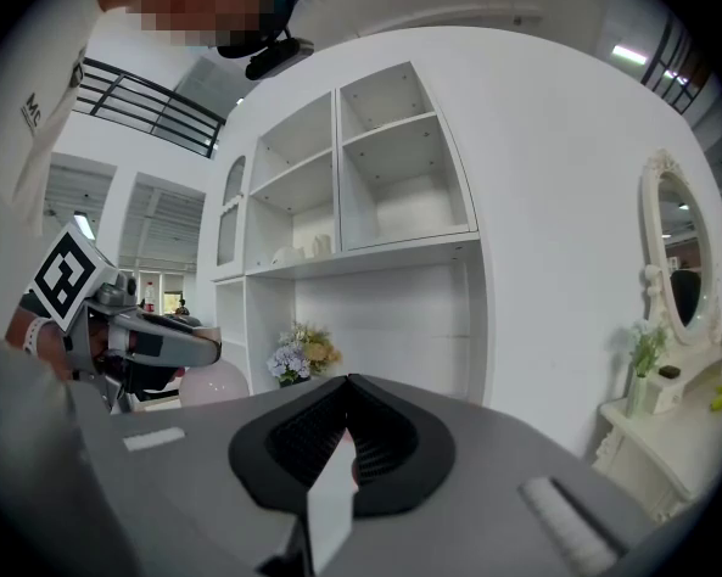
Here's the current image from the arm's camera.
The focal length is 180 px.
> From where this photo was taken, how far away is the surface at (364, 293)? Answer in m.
Close to 0.659 m.
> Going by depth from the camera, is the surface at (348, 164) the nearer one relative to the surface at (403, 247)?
No.
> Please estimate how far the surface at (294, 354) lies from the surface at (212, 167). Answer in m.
Around 2.081 m.
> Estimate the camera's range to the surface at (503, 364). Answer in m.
About 0.443 m from the camera.
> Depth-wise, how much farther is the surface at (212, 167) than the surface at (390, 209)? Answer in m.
It's 0.727 m farther away.
